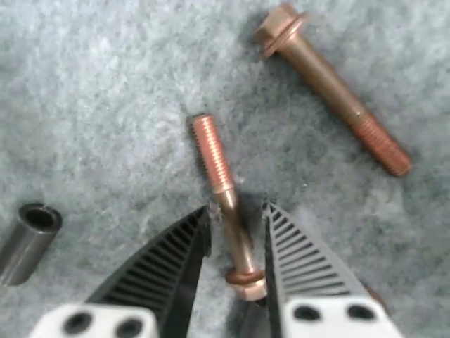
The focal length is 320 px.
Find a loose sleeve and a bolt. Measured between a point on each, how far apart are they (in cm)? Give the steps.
Loose sleeve: pixel (29, 240), depth: about 13.6 cm
Bolt: pixel (219, 169), depth: about 12.6 cm
Difference in the image plane: about 8.7 cm
Depth difference = 13.6 - 12.6 = 1.0 cm
Straight-line distance = sqrt(difference in the image plane^2 + depth difference^2) = sqrt(8.7^2 + 1.0^2) = 8.8 cm
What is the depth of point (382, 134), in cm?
11.9
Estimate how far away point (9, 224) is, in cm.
15.1
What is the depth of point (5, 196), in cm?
14.8
